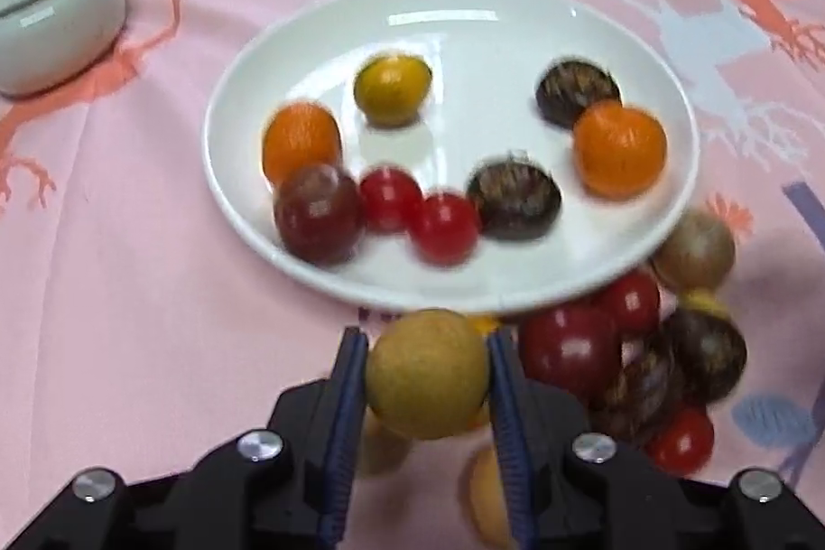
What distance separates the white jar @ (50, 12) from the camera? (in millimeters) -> Roughly 313 millimeters.
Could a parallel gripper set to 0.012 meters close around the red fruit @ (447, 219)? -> no
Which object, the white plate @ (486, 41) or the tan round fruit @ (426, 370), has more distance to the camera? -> Farther: the white plate
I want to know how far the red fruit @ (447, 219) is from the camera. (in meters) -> Depth: 0.222 meters.
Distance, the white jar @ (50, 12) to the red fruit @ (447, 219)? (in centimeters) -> My estimate is 32.2 centimeters.
